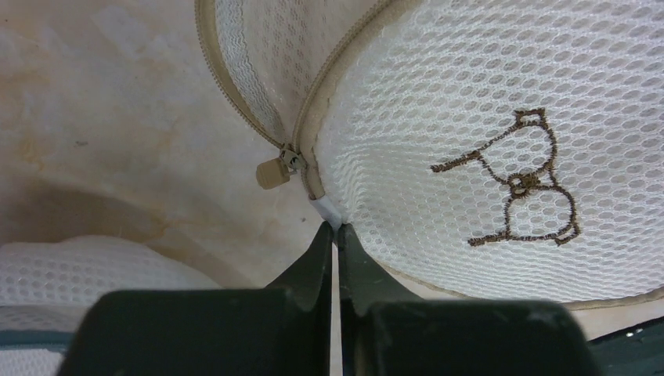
Question: Guess how far the surface at x=611, y=117 is from the lens. Answer in metres. Digits only.
Answer: 0.098

Question: From the surface at x=492, y=164, how far is the surface at x=351, y=88 in metres? Digits only.
Answer: 0.054

Question: The surface at x=590, y=66 nearer to the lens than the surface at x=492, y=164? True or false?
Answer: True

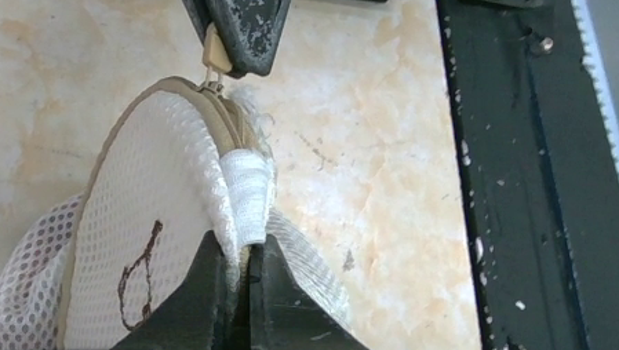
Question: Guess how far the surface at x=503, y=233 is from the lens. Answer in metres. Digits only.
Answer: 0.382

Question: From the surface at x=404, y=0, how far is the surface at x=541, y=50 in metres? Digits only.
Answer: 0.107

Question: The surface at x=611, y=185 nearer to the lens than the surface at x=315, y=134? True or false?
Answer: False

